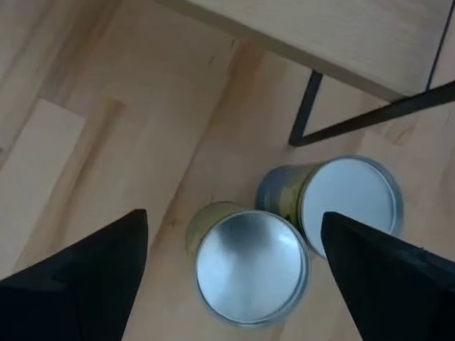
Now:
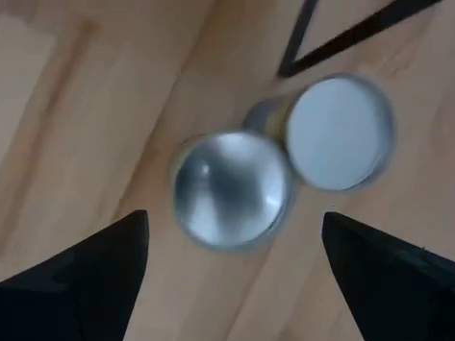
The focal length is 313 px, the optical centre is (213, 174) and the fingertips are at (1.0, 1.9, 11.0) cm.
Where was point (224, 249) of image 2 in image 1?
[243, 323]
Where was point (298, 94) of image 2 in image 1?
[310, 175]
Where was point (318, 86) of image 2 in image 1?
[330, 166]
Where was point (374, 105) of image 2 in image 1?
[382, 184]
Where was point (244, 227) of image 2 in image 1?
[263, 302]
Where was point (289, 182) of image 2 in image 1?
[305, 259]
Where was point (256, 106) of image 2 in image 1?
[271, 172]
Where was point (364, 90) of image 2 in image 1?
[371, 170]
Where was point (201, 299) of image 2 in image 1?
out of view
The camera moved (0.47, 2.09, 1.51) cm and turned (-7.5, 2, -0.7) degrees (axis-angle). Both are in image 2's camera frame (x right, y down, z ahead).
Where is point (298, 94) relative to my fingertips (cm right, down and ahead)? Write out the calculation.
Same point in image 1: (310, 175)
Lens distortion: small
Corrected for the turn = (310, 175) rotated by (7.5, -2, 0.7) degrees = (299, 135)
Parallax in y = 135 - 94 = 41 px
Pixels from centre = 135 - 174 = -39 px
Depth = (focal length · move down - pixels from centre · move ahead) / parallax = (313 · 2.09 - (-39) · 1.51) / 41 = (654.17 - (-58.89)) / 41 = 713.06 / 41 = 17.4 cm
Right of the camera = (x - centre x) · depth / focal length = (298 - 213) · 17.4 / 313 = 4.7 cm
Down from the camera = (y - centre y) · depth / focal length = (94 - 174) · 17.4 / 313 = -4.4 cm
Offset = (right, down, depth) - fingertips = (4.7, -4.4, 17.4) - (1.0, 1.9, 11.0) = (3.7, -6.3, 6.4) cm
Would the fingertips close on that exact spot? no
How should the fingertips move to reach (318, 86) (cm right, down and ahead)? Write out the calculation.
Same point in image 1: (330, 166)
Lens distortion: small
Corrected for the turn = (330, 166) rotated by (7.5, -2, 0.7) degrees = (319, 126)
Parallax in y = 126 - 86 = 40 px
Pixels from centre = 126 - 174 = -48 px
Depth = (focal length · move down - pixels from centre · move ahead) / parallax = (313 · 2.09 - (-48) · 1.51) / 40 = (654.17 - (-72.48)) / 40 = 726.65 / 40 = 18.2 cm
Right of the camera = (x - centre x) · depth / focal length = (318 - 213) · 18.2 / 313 = 6.1 cm
Down from the camera = (y - centre y) · depth / focal length = (86 - 174) · 18.2 / 313 = -5.1 cm
Offset = (right, down, depth) - fingertips = (6.1, -5.1, 18.2) - (1.0, 1.9, 11.0) = (5.1, -7.0, 7.2) cm
Would the fingertips close on that exact spot? no
